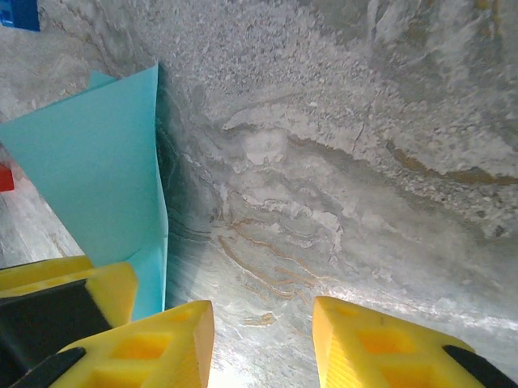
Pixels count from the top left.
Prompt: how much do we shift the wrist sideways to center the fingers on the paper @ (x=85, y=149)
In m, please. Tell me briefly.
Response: Around 0.097 m to the left.

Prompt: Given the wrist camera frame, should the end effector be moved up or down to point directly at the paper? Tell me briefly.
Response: Shift up, then it points at the paper.

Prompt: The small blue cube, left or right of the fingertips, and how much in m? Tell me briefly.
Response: 0.204 m to the left.

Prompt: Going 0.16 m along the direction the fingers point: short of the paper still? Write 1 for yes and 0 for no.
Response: 0

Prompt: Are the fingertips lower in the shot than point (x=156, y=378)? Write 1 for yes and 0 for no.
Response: 0.

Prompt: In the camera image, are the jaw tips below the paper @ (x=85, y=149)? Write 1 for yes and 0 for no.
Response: 1.

